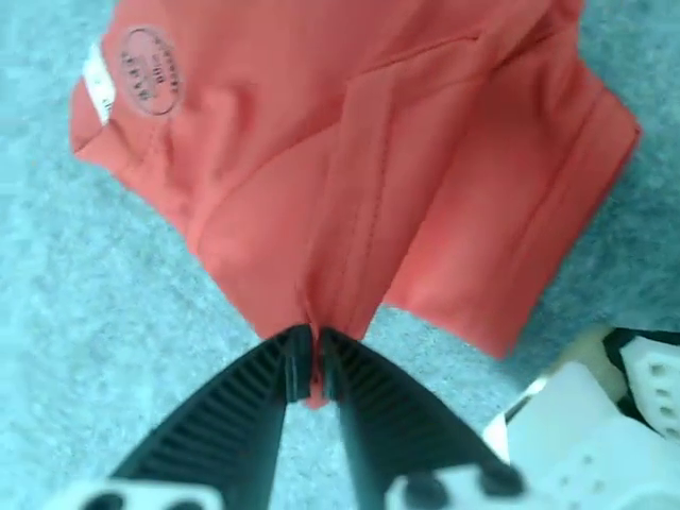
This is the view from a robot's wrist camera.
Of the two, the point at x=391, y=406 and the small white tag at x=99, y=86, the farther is the small white tag at x=99, y=86.
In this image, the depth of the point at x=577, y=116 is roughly 16.7 cm.
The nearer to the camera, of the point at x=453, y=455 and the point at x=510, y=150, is the point at x=453, y=455.
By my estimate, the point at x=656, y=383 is 18.1 cm from the camera.
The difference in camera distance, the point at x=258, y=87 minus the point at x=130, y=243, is -6.7 cm.
